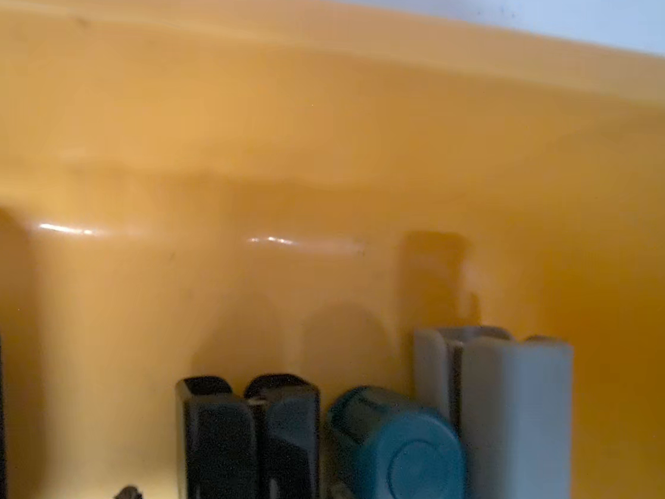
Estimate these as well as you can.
larger camera distance the teal pliers near (402, 470) or pixel (352, 290): pixel (352, 290)
the grey pliers near (513, 421) range from camera: 11.1 cm
more distant of pixel (235, 449) / pixel (289, 210): pixel (289, 210)
depth at pixel (156, 327): 10.8 cm
